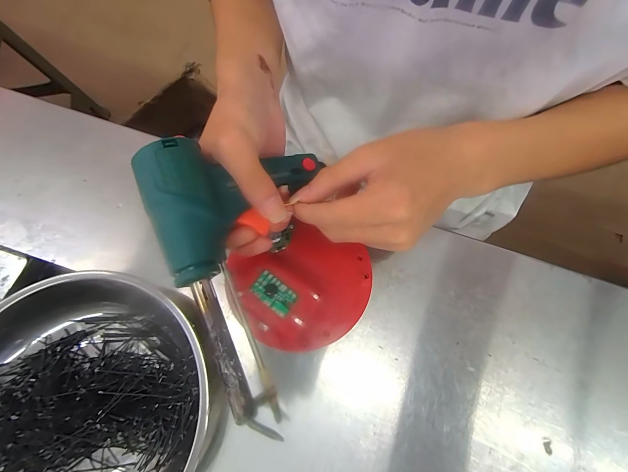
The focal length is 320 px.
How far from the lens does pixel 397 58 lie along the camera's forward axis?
0.836 ft

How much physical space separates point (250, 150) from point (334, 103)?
16.2cm

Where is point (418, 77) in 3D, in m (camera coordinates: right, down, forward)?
(0.089, -0.136, 0.270)

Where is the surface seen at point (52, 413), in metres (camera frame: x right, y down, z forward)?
(-0.178, 0.120, 0.214)

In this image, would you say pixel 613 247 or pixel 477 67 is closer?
pixel 477 67

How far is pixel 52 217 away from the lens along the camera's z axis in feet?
0.964

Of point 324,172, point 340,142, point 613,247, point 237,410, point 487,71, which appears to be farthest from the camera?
point 613,247

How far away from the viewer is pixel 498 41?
219 mm

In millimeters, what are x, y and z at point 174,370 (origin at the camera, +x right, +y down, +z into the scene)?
(-108, 103, 242)

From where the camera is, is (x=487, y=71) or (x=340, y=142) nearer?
(x=487, y=71)

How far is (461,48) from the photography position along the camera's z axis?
234 millimetres

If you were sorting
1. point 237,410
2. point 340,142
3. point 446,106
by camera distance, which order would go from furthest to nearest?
1. point 340,142
2. point 446,106
3. point 237,410

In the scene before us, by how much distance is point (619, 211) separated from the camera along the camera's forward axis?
1.153 meters

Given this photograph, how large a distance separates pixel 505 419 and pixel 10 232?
0.450 metres

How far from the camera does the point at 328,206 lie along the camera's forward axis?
20.7cm

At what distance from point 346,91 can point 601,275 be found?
4.028 ft

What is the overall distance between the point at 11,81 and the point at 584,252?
1.892m

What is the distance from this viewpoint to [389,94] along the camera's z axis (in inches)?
11.44

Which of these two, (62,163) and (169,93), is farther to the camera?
(169,93)

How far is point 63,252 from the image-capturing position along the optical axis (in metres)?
0.284

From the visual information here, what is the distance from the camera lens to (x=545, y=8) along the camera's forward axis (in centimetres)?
18.7

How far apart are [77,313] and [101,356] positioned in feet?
0.133

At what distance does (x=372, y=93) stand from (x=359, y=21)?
6.8cm
